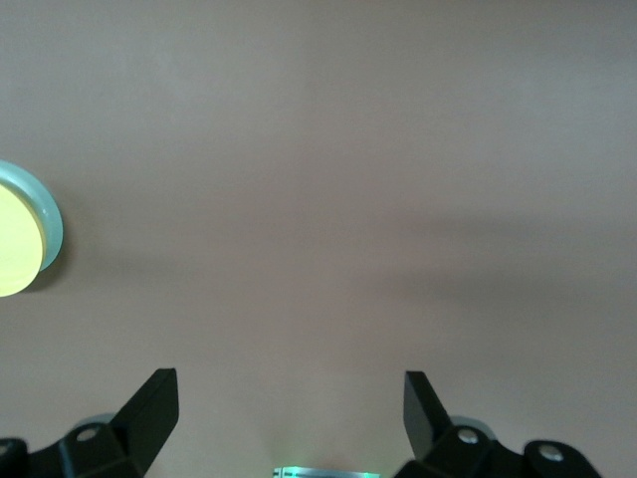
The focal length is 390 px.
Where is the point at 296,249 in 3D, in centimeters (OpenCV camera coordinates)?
(-3.8, 1.3, 58.3)

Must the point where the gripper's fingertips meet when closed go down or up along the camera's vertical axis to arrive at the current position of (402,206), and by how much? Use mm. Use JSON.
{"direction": "up", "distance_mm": 109}

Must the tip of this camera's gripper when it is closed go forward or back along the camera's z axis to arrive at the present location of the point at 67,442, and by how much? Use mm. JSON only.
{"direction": "back", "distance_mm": 63}

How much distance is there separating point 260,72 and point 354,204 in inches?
8.77

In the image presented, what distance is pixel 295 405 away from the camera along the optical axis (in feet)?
2.165

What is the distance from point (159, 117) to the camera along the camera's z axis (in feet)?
1.762

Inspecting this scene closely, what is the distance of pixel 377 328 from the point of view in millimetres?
615

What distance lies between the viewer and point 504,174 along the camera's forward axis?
0.545m

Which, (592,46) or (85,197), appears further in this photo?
(85,197)

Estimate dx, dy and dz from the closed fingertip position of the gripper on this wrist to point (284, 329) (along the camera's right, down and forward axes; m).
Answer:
(-0.049, 0.083, 0.457)

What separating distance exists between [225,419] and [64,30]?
2.104 feet

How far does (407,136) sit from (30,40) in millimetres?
528

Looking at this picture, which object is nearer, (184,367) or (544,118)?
(544,118)

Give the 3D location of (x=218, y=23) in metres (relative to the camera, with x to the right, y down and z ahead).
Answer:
(-0.135, -0.286, 0.502)

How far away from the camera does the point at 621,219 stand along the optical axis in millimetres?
557

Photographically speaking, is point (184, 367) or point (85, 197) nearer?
point (85, 197)

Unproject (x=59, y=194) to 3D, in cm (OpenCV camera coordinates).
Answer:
(-39.2, -6.9, 57.1)

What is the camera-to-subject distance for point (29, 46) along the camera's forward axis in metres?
0.517

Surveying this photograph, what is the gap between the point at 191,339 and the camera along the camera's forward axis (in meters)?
0.630

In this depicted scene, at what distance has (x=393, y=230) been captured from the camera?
57.1 centimetres

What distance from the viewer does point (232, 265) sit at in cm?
59.3

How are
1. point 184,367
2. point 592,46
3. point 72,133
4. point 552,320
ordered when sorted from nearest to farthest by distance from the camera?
point 592,46
point 72,133
point 552,320
point 184,367

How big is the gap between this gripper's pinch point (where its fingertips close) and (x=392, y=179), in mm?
429

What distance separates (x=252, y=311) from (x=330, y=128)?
0.305m

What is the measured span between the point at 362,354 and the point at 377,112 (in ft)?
1.232

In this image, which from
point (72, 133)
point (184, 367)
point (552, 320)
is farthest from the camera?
point (184, 367)

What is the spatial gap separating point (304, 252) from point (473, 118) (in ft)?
1.000
